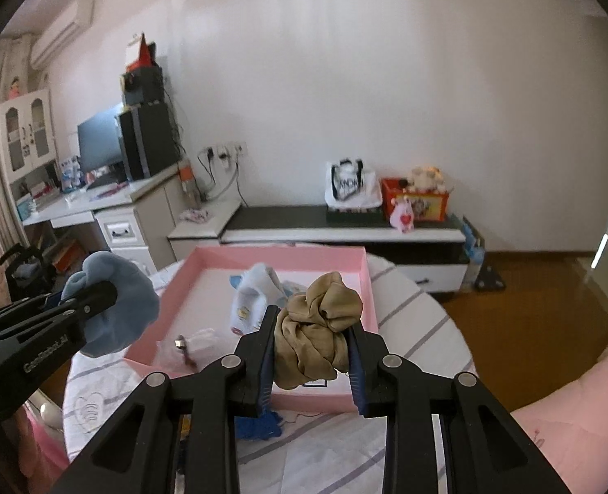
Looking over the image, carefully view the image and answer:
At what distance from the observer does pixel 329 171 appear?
128.0 cm

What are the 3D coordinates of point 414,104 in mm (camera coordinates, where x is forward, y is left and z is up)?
(1087, -576, 748)

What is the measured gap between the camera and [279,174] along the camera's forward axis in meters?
1.388

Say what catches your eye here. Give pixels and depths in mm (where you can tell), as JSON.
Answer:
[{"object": "small clear bag", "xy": [190, 345]}, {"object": "tan crumpled cloth", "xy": [317, 326], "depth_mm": 98}, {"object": "pink bed", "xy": [579, 396]}]

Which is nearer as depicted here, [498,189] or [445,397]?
[445,397]

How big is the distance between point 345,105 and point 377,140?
25.6 centimetres

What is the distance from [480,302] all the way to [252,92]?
1778mm

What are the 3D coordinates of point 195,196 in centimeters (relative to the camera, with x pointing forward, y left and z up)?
(142.9, 65.9, 30.7)

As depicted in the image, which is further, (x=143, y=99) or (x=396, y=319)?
(x=143, y=99)

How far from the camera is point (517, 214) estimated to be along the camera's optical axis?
4.372 ft

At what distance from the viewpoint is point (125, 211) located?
969 millimetres

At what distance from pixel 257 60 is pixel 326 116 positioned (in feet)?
1.575

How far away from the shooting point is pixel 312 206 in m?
1.464

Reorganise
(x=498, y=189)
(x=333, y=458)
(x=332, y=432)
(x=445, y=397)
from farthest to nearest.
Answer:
(x=498, y=189) → (x=332, y=432) → (x=333, y=458) → (x=445, y=397)

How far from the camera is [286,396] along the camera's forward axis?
20.5 centimetres

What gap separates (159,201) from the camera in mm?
1163

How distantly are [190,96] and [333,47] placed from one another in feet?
2.689

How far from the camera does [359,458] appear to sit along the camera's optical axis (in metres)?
0.174
